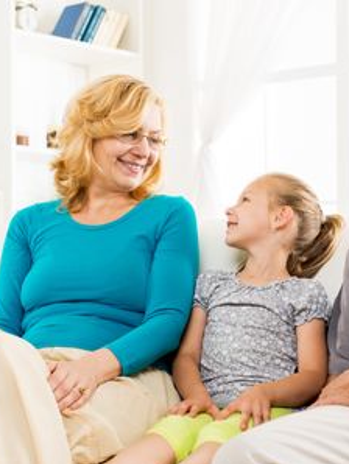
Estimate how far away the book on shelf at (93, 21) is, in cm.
444.9
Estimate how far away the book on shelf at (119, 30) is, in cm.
458.2
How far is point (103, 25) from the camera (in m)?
4.523
